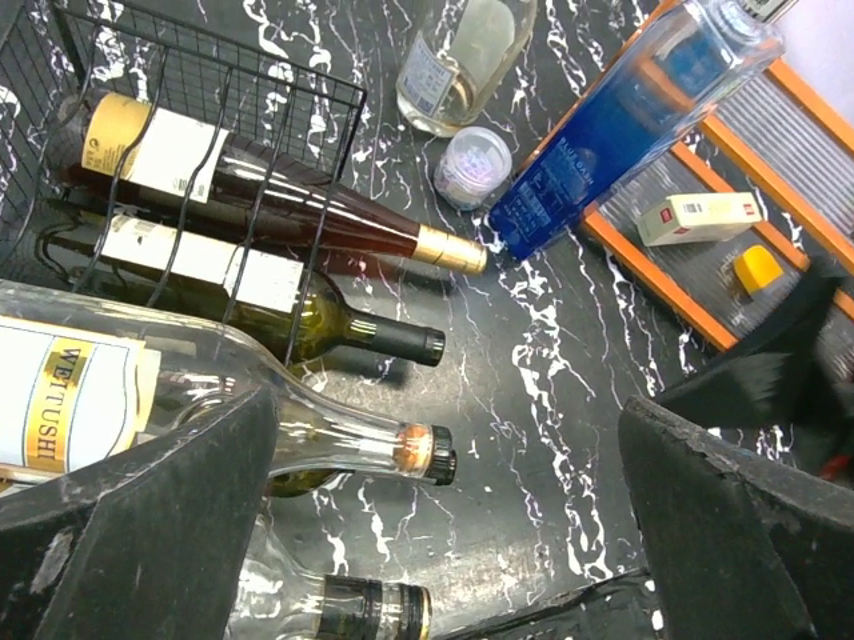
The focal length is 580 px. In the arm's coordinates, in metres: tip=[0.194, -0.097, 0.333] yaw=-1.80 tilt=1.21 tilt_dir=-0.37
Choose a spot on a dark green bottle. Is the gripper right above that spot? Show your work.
Dark green bottle: pixel (258, 286)
Going straight down, the gripper lands at: (333, 451)
Error right in the image ≈ -0.043 m
Error up in the image ≈ 0.113 m
Image right, in the arm's axes = (cos(yaw), sin(yaw)) = (cos(-1.80), sin(-1.80)) = (-0.227, -0.974)
Image up, in the arm's axes = (-sin(yaw), cos(yaw)) = (0.974, -0.227)
Move = error right · image right + error up · image up = -0.043 · (-0.227, -0.974) + 0.113 · (0.974, -0.227) = (0.120, 0.016) m
Target = tip + move = (0.194, -0.097) + (0.120, 0.016) = (0.314, -0.081) m
Length of the move = √(0.120² + 0.016²) = 0.121 m
Lined up (within 0.02 m)? 0.121 ≥ 0.02, so no
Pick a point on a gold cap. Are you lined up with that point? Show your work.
Gold cap: pixel (451, 251)
Going straight down, the gripper lands at: (333, 451)
Error right in the image ≈ 0.105 m
Error up in the image ≈ 0.175 m
Image right, in the arm's axes = (cos(yaw), sin(yaw)) = (cos(-1.80), sin(-1.80)) = (-0.227, -0.974)
Image up, in the arm's axes = (-sin(yaw), cos(yaw)) = (0.974, -0.227)
Move = error right · image right + error up · image up = 0.105 · (-0.227, -0.974) + 0.175 · (0.974, -0.227) = (0.147, -0.142) m
Target = tip + move = (0.194, -0.097) + (0.147, -0.142) = (0.341, -0.239) m
Length of the move = √(0.147² + (-0.142)²) = 0.204 m
Lined up (within 0.02 m)? 0.204 ≥ 0.02, so no
